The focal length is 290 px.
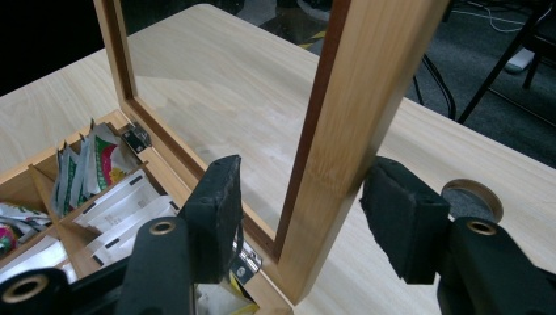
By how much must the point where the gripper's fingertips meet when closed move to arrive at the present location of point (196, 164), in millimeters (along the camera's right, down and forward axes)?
(-64, -1, 79)

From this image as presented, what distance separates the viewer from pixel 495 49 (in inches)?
54.26

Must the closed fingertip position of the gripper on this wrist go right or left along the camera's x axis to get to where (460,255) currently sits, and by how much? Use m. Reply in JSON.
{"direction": "right", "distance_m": 0.030}

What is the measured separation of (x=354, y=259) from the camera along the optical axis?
23.5 centimetres

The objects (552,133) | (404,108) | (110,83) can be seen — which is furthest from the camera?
(552,133)

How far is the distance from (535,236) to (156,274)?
0.300 m

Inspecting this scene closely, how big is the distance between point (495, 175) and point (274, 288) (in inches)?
9.67

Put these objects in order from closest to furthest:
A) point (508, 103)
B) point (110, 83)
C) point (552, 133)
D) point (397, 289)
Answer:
point (397, 289)
point (110, 83)
point (552, 133)
point (508, 103)

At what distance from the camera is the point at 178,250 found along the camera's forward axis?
6.0 centimetres

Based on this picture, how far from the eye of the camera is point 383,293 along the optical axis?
21.8 cm

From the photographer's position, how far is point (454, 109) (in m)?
1.160

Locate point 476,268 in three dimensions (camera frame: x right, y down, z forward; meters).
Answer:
(0.038, 0.021, 0.054)

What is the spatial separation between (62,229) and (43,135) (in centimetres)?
23.5

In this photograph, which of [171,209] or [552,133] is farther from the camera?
[552,133]

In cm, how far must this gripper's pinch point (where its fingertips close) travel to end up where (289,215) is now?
2.4

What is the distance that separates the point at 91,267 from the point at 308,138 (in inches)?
6.82

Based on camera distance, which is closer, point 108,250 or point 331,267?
point 108,250

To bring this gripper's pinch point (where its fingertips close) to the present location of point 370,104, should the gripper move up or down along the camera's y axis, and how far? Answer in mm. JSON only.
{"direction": "up", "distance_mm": 19}

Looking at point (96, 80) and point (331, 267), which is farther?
point (96, 80)

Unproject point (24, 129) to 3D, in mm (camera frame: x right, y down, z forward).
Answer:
(-330, -36, 368)

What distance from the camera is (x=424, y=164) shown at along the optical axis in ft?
0.936

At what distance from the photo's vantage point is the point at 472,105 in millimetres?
1010

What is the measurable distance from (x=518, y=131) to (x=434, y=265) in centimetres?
131.6

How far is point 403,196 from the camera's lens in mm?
74

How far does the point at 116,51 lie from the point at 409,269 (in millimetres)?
239

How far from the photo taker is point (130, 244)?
0.194 meters

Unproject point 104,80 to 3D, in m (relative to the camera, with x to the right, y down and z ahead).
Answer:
(-0.256, -0.113, 0.418)
